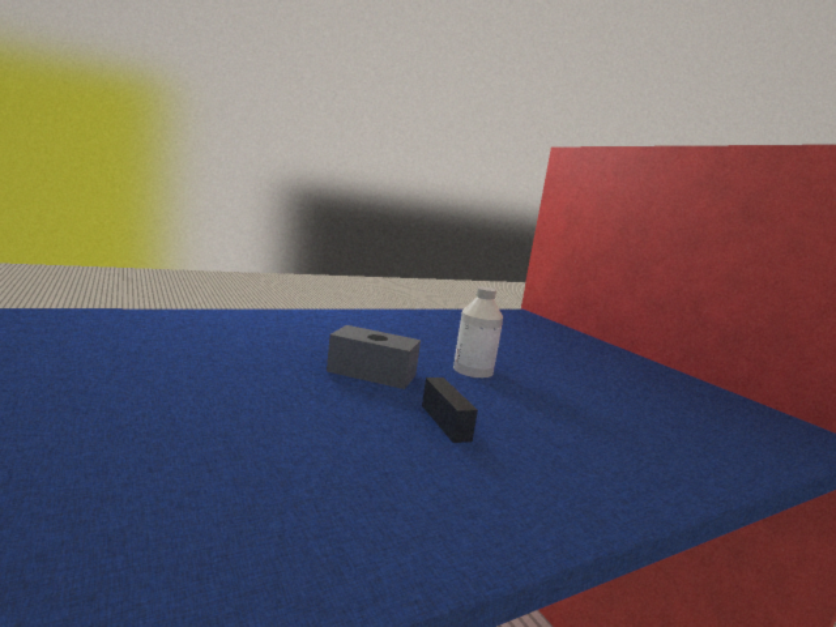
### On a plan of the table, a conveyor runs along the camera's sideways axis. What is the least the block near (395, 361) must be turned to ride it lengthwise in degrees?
15°

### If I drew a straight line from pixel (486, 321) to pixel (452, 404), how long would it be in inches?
8.8 inches

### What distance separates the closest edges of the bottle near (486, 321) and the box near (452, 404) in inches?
5.4 inches

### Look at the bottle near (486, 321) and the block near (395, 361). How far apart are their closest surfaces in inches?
3.0 inches

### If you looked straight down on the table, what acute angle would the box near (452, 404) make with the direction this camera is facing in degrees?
23°

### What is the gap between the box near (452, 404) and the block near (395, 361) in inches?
2.2 inches

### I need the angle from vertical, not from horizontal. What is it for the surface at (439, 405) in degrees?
0°

